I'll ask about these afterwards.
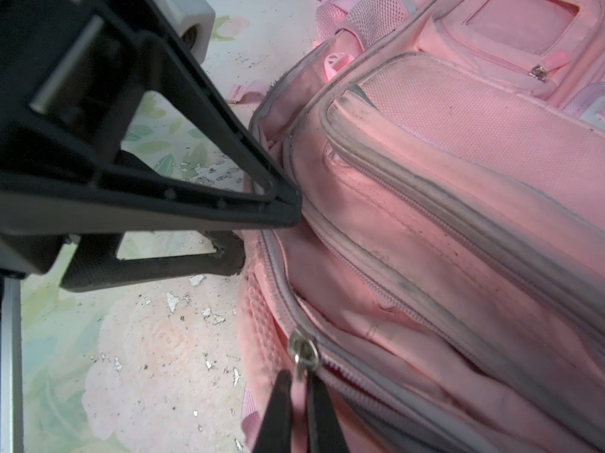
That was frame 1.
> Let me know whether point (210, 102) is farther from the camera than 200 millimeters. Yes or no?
No
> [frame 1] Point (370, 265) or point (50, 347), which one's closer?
Point (370, 265)
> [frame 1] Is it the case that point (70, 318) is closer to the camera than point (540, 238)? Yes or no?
No
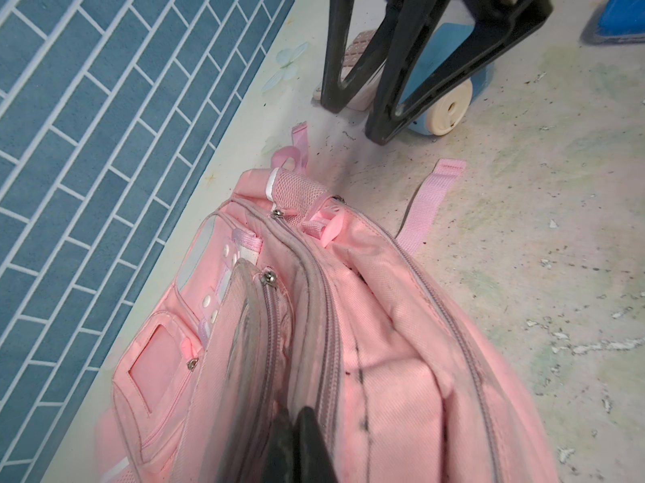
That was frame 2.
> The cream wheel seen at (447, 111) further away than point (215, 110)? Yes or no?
No
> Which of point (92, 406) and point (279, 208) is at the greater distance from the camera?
Point (92, 406)
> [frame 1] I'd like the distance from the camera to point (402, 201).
129 millimeters
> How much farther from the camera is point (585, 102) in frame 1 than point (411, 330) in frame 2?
45 millimeters
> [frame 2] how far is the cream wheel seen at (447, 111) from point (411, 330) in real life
241 millimeters
